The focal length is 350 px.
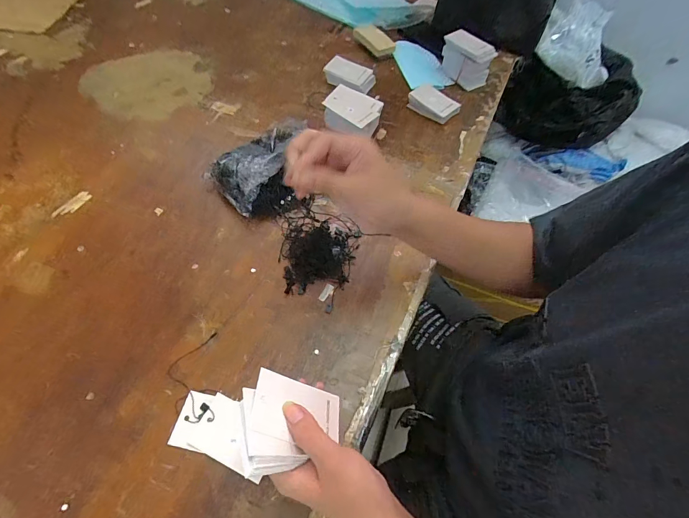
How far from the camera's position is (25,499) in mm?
309

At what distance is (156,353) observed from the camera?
1.254 feet

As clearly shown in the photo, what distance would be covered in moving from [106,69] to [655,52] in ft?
4.944

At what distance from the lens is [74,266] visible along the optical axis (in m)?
0.434

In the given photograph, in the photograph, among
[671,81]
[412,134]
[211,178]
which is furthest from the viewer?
[671,81]

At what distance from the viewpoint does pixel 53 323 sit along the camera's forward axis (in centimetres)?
39.5

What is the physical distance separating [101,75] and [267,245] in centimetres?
49.0

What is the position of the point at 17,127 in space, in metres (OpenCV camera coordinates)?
(-0.517, -0.207, 0.549)

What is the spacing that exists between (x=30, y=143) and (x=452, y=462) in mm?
749

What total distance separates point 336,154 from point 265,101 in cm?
40.7

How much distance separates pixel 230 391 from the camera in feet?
1.191

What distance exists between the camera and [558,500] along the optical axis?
0.244 m

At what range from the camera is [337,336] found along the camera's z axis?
403mm

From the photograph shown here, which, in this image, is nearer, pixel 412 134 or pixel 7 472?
pixel 7 472

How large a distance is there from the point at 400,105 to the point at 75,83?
58.7 cm

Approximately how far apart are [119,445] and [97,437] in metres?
0.023

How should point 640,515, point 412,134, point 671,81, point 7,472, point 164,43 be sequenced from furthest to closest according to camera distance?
1. point 671,81
2. point 164,43
3. point 412,134
4. point 7,472
5. point 640,515

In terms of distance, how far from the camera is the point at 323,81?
2.190 feet

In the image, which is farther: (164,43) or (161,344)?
(164,43)

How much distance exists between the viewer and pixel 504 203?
1003 millimetres

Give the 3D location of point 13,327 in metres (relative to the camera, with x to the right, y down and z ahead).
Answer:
(-0.372, 0.077, 0.390)

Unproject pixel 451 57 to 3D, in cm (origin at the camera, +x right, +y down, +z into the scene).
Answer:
(20.6, -38.6, 66.4)

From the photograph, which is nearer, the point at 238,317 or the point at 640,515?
the point at 640,515
